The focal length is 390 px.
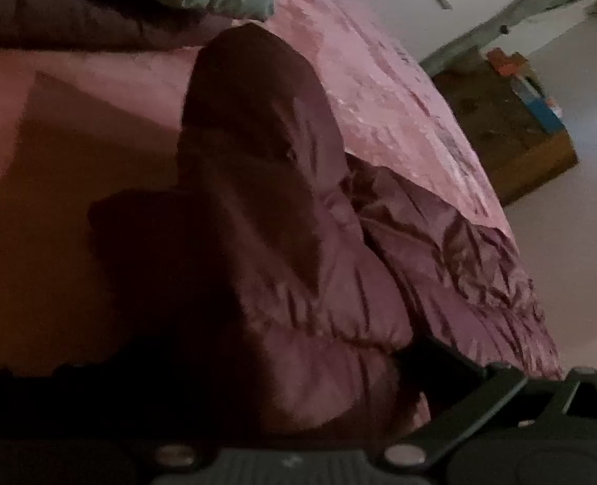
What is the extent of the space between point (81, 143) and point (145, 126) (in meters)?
0.041

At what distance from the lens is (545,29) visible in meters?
1.933

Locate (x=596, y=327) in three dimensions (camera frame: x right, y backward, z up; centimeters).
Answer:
(123.8, -123.6, -34.6)

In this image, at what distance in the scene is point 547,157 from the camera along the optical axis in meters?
1.571

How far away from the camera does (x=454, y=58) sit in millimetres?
2186

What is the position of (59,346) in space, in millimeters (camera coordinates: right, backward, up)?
(-74, -101, -32)

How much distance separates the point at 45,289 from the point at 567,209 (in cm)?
201.1

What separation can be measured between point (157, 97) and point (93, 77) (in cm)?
4.0

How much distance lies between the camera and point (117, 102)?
0.544 feet

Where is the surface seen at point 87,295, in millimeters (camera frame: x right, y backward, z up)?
(-71, -117, -18)

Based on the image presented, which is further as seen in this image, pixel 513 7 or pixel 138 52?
pixel 513 7

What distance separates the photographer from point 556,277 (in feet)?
4.840

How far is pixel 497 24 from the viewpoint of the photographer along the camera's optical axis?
76.90 inches

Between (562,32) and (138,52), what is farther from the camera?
(562,32)

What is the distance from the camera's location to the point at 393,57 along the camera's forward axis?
34.33 inches

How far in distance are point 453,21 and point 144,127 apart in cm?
257.6

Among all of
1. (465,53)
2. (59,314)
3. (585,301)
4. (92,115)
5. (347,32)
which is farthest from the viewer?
(465,53)

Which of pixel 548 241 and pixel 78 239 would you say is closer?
pixel 78 239

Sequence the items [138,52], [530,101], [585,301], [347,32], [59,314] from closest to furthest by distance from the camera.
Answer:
[59,314]
[138,52]
[347,32]
[585,301]
[530,101]

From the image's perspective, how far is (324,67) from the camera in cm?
39.9

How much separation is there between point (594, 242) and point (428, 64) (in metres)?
1.547

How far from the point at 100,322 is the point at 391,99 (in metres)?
0.536

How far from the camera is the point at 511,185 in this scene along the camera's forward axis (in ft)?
5.623
